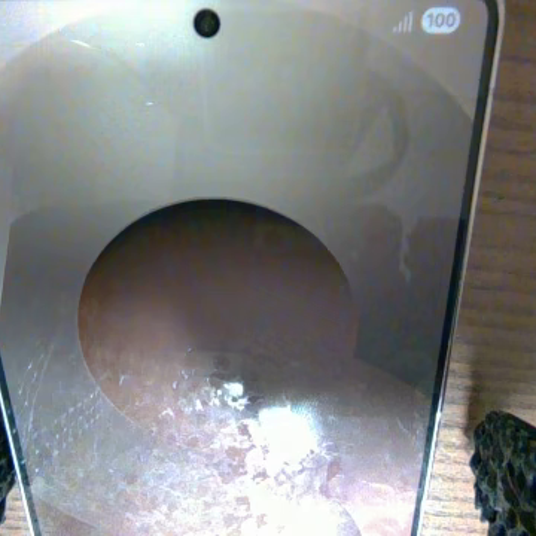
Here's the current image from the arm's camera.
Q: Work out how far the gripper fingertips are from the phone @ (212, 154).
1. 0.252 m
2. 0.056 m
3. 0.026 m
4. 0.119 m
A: 2
